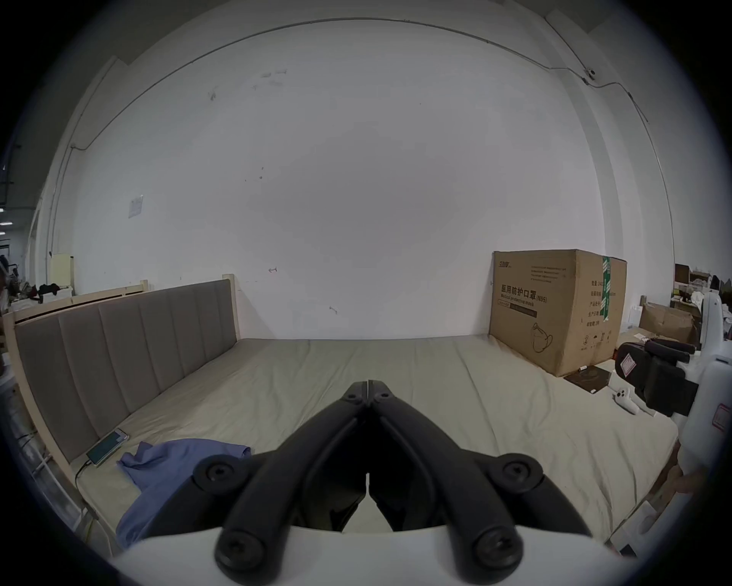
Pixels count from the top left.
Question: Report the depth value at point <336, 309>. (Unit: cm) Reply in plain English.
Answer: The range from the camera to point <336, 309> is 114.0 cm.

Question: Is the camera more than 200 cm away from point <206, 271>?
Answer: no

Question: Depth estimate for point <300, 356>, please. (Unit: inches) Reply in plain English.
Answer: The camera sees point <300, 356> at a depth of 36.0 in.

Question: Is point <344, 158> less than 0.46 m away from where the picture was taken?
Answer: no

